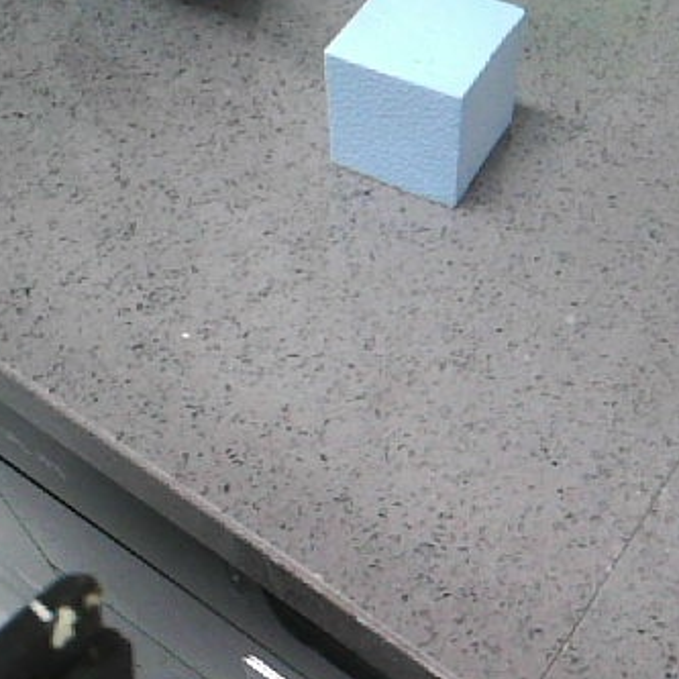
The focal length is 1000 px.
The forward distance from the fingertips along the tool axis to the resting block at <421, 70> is 29.4 cm.
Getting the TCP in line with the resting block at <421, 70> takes 0.8 cm to the right and 4.2 cm up.
